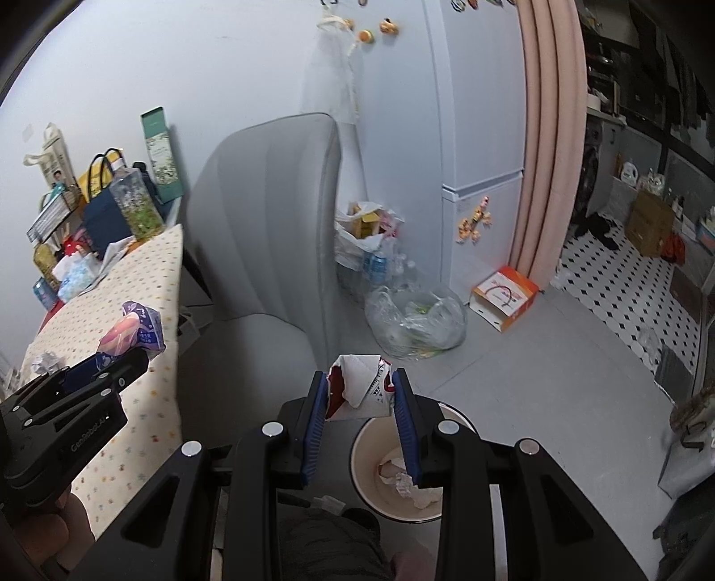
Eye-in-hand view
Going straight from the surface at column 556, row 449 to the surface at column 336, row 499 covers 764 mm.
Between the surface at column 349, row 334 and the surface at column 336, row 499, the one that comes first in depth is the surface at column 336, row 499.
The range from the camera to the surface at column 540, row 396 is 819 mm.
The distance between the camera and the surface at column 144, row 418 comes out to 199 mm.
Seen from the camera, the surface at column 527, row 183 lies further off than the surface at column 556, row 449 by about 207 mm.
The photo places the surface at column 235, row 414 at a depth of 510 mm.
